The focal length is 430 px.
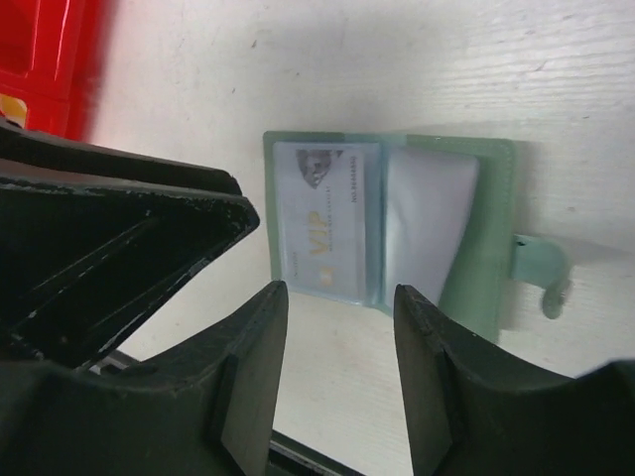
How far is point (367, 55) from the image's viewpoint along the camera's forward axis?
0.23m

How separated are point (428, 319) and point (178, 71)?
28.2 cm

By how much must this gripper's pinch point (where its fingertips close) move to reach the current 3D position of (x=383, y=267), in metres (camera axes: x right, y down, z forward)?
(0.030, -0.001, 0.096)

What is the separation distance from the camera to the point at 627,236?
0.17m

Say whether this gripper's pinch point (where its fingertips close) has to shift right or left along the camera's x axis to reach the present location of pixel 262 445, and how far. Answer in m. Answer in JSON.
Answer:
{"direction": "left", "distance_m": 0.020}

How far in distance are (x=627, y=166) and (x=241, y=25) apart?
0.23m

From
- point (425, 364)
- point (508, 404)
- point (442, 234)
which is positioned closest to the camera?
point (508, 404)

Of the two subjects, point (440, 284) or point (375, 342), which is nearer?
point (440, 284)

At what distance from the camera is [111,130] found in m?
0.38

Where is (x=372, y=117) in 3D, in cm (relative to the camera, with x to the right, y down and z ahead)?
(3.0, -6.5, 23.2)

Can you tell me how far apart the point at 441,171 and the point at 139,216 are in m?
0.14

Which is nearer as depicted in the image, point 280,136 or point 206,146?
point 280,136

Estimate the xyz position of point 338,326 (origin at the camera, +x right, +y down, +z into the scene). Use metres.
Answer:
(0.014, 0.058, 0.284)

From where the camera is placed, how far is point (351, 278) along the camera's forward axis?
10.08 inches

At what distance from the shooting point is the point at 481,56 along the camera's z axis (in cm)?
19.2

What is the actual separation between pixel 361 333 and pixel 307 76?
0.16 metres

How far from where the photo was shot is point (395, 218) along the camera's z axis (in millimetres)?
236

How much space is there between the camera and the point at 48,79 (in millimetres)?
342

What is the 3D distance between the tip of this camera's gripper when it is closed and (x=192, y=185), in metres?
0.07

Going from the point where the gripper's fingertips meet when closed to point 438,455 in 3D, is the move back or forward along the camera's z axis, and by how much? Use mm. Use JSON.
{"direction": "back", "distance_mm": 75}

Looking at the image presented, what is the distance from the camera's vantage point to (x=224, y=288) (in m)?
0.34

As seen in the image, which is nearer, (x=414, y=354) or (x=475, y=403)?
(x=475, y=403)

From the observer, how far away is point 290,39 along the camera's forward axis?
250 mm

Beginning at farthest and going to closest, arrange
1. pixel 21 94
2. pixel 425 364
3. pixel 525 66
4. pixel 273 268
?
pixel 21 94
pixel 273 268
pixel 525 66
pixel 425 364

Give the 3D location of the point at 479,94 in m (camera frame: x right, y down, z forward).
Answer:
(0.076, -0.067, 0.196)

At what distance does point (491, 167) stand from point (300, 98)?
120mm

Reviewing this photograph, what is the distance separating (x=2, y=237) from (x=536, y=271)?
207 millimetres
